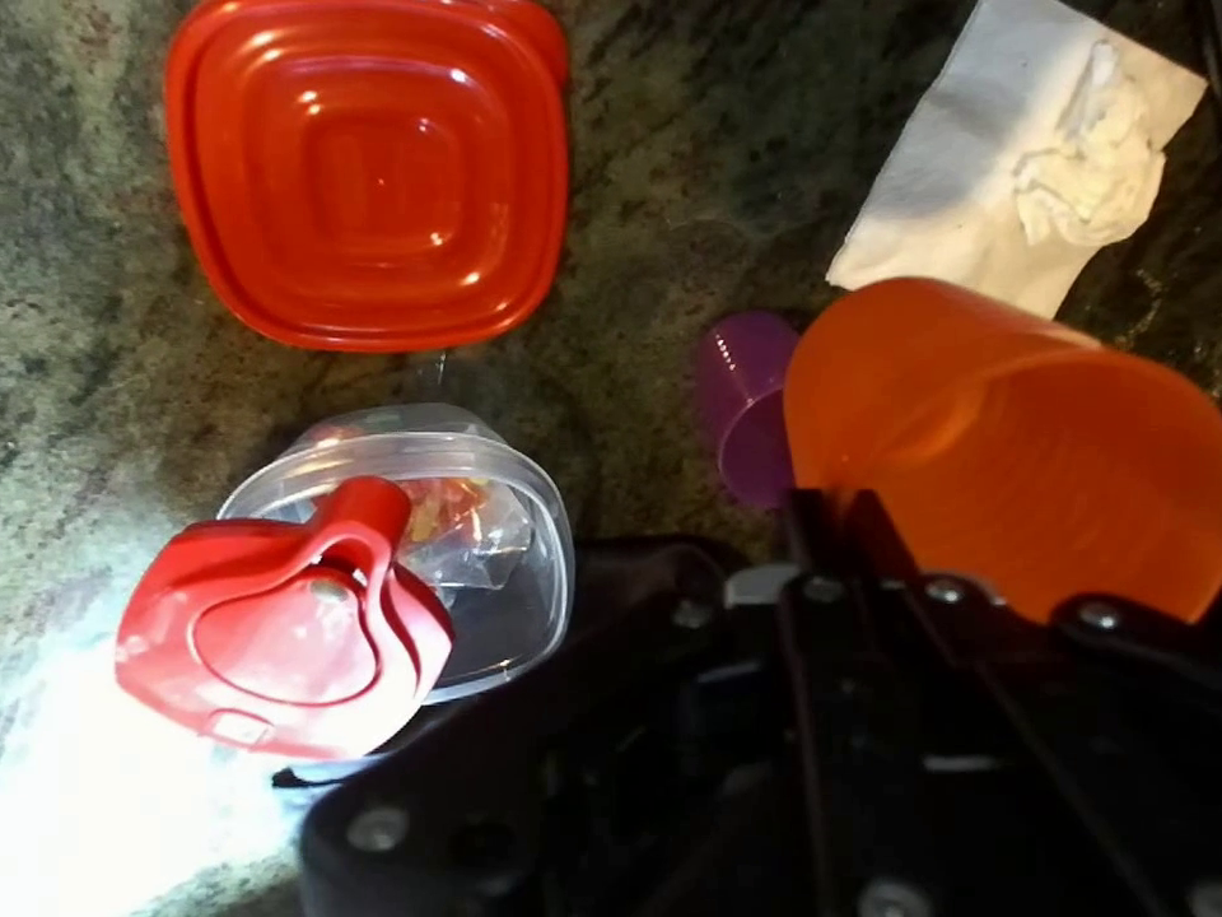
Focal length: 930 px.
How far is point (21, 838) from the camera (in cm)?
61.4
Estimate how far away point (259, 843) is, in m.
0.683
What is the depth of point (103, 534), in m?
0.483
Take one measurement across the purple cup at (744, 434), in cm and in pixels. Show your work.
Real size ≈ 10.1 cm
Edge pixels: (742, 504), (749, 311)
Size in the image = √((749 − 742)² + (504 − 311)²) = 193 px
